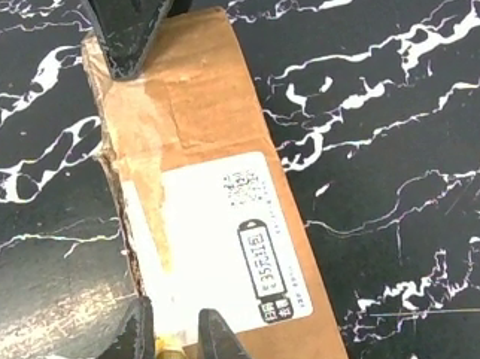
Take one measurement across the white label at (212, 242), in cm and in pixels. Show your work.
Real size ~ 7.5 cm
Endpoints: (191, 165), (238, 331)
Size in pixels = sqrt((238 - 191)**2 + (331 - 165)**2) = 173 px
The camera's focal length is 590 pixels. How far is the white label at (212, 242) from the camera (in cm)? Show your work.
Depth = focal length * real size / size in pixels = 590 * 7.5 / 173 = 25.6 cm
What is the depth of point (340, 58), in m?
0.36
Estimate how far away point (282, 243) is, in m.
0.24
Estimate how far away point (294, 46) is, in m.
0.36
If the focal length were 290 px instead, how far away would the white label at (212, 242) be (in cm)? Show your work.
Depth = focal length * real size / size in pixels = 290 * 7.5 / 173 = 12.6 cm
